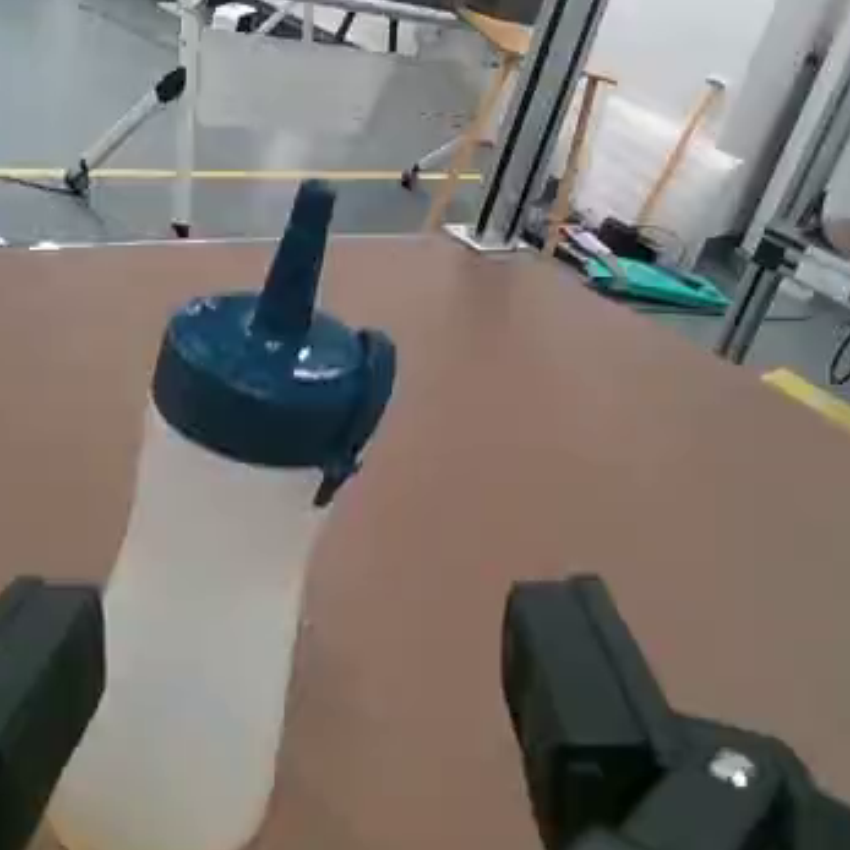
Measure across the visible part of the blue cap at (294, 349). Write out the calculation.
Real span ~ 4.9 cm
Edges: (237, 294), (375, 427)
Span in pixels = sqrt((375 - 237)**2 + (427 - 294)**2) = 192 px
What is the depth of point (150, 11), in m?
5.343
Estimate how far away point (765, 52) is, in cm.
344.4
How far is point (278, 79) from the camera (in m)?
2.503
